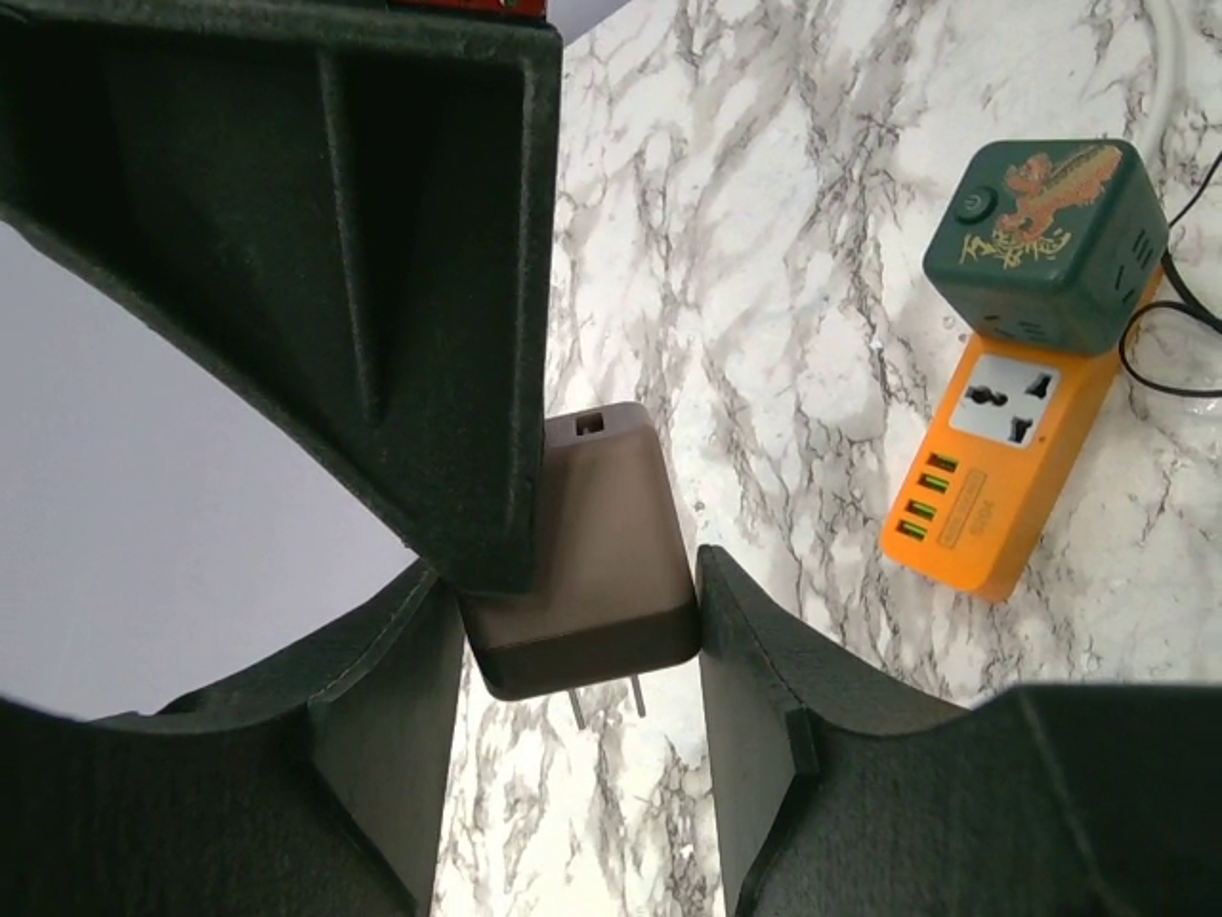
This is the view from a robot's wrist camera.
If the robot exchanged the positions of the plug near 608,612 and the green block near 1051,239, would the green block near 1051,239 appear on the left or right of the plug near 608,612?
left
If the left and right halves of the photo were swapped, would the green block near 1051,239 end up in the left half?
yes
Dragging both straight at the camera, does the plug near 608,612 reach it after the green block near 1051,239?
no
